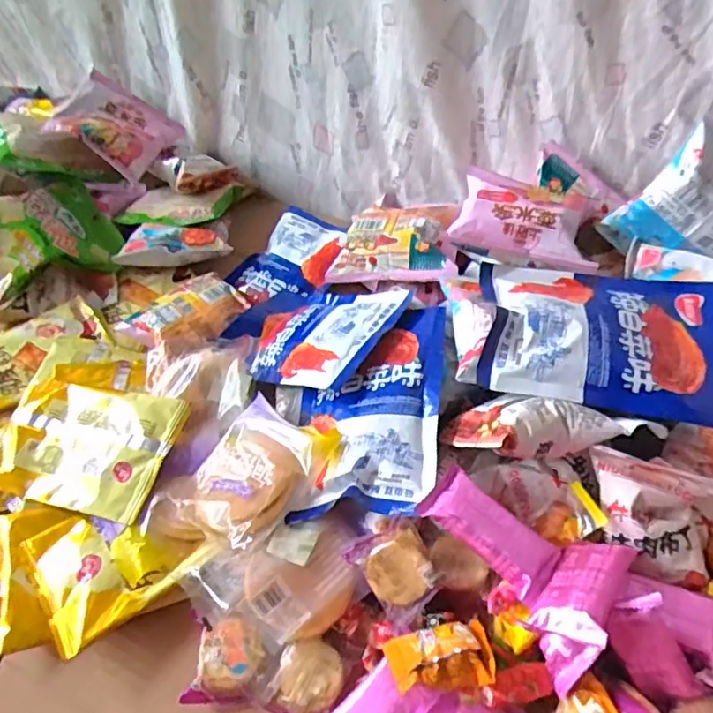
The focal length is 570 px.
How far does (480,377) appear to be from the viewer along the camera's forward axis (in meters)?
0.387

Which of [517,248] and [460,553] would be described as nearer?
[460,553]

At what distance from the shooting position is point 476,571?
0.366 m

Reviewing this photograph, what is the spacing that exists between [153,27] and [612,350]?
578 millimetres

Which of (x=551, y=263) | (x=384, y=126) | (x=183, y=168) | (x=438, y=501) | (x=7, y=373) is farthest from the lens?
(x=183, y=168)

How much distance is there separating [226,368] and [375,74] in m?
0.316

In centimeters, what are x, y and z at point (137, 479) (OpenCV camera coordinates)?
(-16.5, 9.2, 42.9)

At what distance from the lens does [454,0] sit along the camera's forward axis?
0.477 meters

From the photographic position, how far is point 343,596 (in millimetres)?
370

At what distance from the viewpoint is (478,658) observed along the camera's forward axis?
322 mm

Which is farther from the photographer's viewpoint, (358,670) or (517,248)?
(517,248)

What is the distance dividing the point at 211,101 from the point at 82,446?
1.378 ft

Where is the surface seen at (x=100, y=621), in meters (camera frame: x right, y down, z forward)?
(-0.167, 0.173, 0.372)

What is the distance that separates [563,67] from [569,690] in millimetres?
455

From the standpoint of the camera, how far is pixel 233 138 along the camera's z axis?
0.683 m

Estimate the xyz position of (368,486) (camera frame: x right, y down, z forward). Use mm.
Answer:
(8, 89, 390)

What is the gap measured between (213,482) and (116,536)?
7.8 centimetres

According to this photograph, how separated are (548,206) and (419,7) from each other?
7.91 inches

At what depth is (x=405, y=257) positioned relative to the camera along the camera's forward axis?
1.644 feet

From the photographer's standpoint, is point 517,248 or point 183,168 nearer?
point 517,248

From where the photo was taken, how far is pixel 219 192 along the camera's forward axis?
66.2cm

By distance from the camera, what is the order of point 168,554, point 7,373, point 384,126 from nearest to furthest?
point 168,554
point 7,373
point 384,126

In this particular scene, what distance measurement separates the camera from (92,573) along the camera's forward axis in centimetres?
39.3
